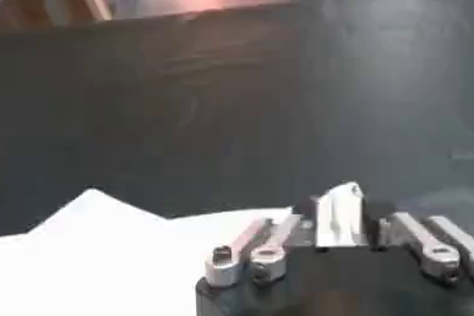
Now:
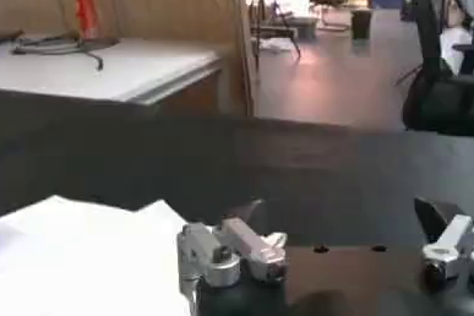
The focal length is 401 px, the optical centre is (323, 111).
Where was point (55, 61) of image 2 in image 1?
out of view
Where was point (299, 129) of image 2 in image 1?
[108, 27]
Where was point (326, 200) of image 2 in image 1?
[124, 115]
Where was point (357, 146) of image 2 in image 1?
[183, 32]
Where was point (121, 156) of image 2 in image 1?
out of view
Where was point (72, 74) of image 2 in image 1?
out of view
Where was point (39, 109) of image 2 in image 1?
out of view
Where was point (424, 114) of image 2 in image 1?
out of view
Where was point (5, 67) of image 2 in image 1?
out of view
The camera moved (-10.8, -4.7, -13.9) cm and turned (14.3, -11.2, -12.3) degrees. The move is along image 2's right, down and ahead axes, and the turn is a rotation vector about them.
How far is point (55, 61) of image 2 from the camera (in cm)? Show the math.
Same point in image 1: out of view, so can't triangulate
Depth: about 118.5 cm
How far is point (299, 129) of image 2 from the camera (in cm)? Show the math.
Same point in image 1: (108, 27)
Lens distortion: small
With the camera's turn undone = (108, 27) rotated by (-14.3, 11.2, 12.3) degrees = (215, 99)
Disparity in x = 215 - 299 = -84 px
Pixels from centre = 215 - 323 = -108 px
Depth = (focal length * move right - pixels from centre * move ahead) / disparity = (401 * (-10.8) - (-108) * (-13.9)) / (-84) = (-4330.8 - 1501.2) / (-84) = -5832 / (-84) = 69.4 cm
